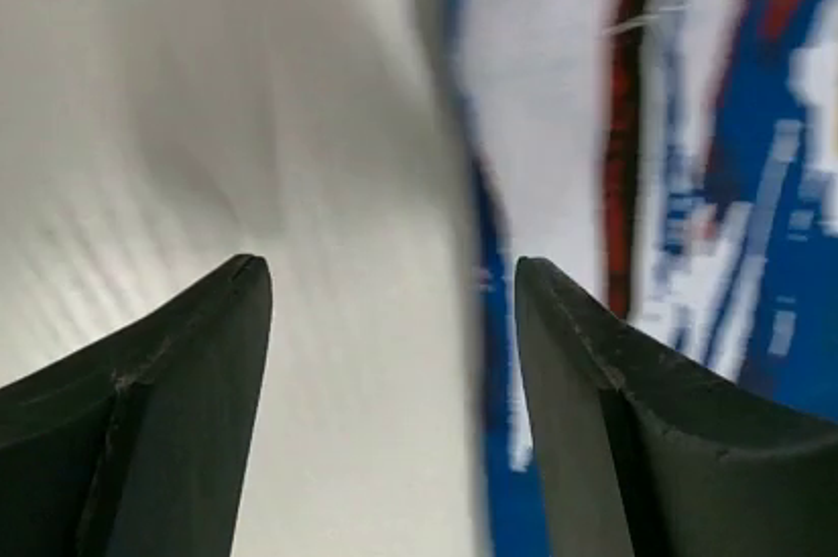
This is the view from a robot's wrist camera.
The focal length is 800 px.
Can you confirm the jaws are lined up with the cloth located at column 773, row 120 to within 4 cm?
No.
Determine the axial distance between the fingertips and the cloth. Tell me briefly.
Estimated 3.4 cm.
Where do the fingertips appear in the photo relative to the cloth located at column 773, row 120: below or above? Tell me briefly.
In the photo, the fingertips are below the cloth located at column 773, row 120.
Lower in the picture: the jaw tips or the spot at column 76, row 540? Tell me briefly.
In the picture, the spot at column 76, row 540 appears lower than the jaw tips.
